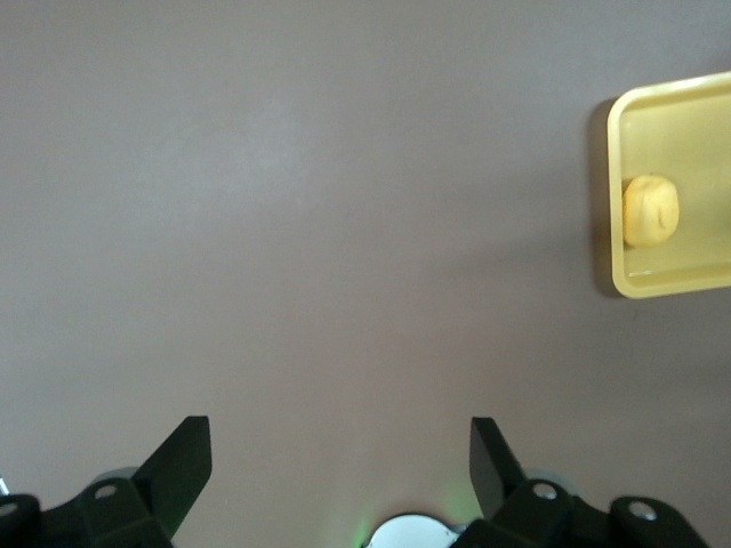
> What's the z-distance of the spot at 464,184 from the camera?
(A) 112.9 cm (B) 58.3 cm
B
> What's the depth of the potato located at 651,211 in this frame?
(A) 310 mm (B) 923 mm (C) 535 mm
C
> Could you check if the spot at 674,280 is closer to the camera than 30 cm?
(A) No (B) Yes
A
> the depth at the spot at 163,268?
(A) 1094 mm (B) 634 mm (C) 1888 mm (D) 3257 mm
B
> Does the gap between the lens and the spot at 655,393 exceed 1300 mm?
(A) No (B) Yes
A
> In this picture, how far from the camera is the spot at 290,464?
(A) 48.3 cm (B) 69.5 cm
B
